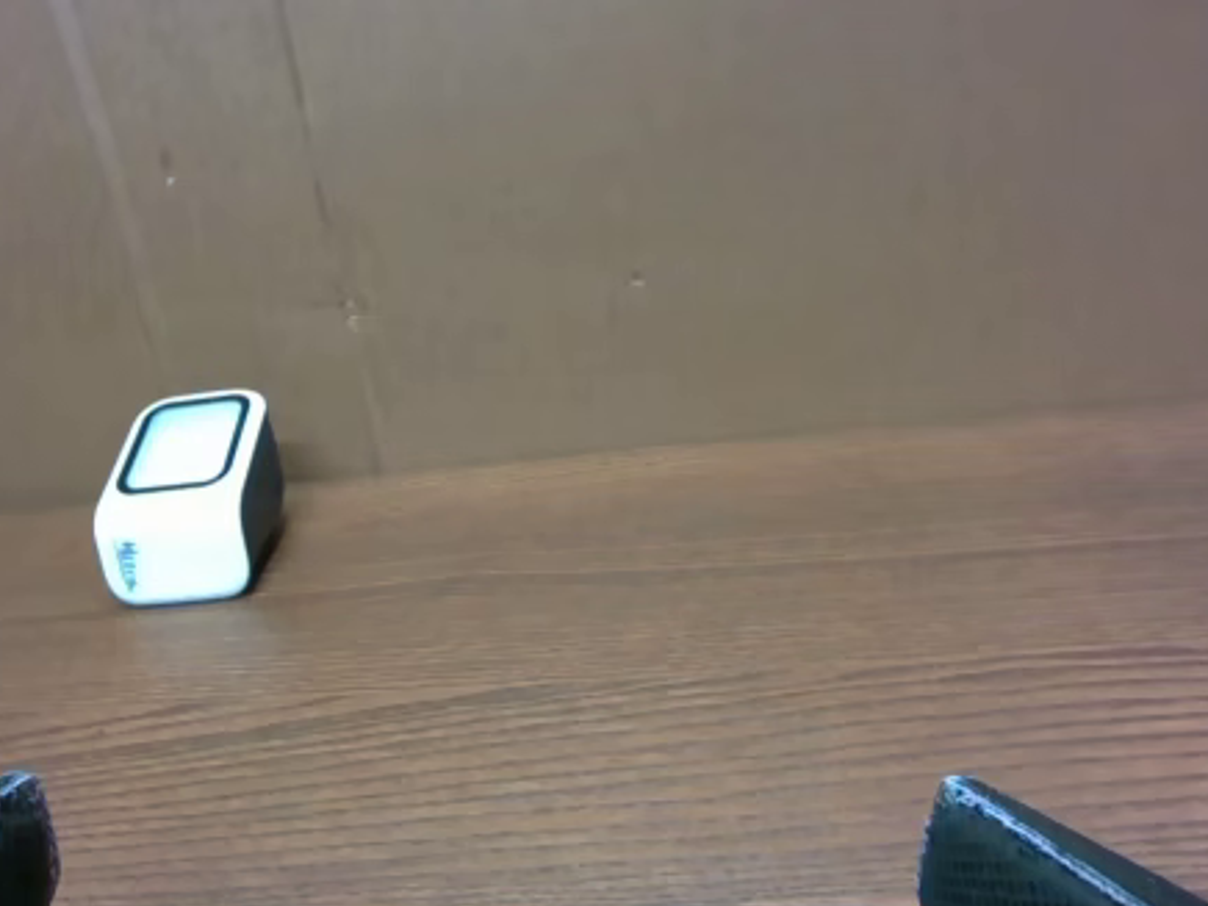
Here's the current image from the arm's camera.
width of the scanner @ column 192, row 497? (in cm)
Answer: 11.0 centimetres
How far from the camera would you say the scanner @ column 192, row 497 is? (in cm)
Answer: 51.4 centimetres
